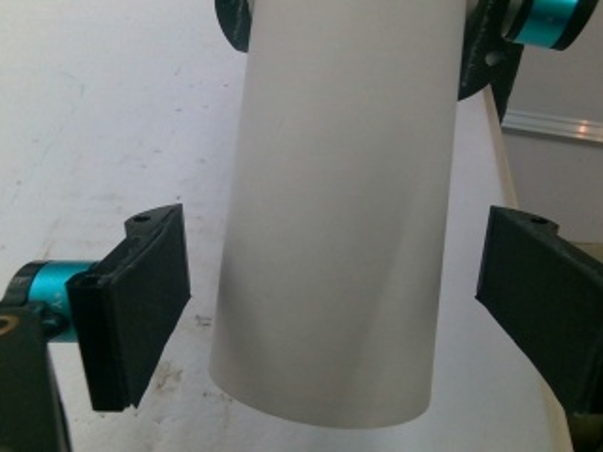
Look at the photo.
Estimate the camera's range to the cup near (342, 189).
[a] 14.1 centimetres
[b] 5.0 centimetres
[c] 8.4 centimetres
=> [c] 8.4 centimetres
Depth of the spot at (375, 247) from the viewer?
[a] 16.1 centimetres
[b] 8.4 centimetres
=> [b] 8.4 centimetres
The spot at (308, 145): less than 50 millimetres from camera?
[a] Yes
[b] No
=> [b] No
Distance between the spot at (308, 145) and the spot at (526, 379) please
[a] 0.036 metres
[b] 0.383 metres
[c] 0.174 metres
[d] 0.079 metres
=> [c] 0.174 metres
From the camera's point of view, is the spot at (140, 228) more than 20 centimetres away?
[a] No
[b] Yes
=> [a] No
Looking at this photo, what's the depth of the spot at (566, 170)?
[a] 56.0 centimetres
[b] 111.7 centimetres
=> [b] 111.7 centimetres
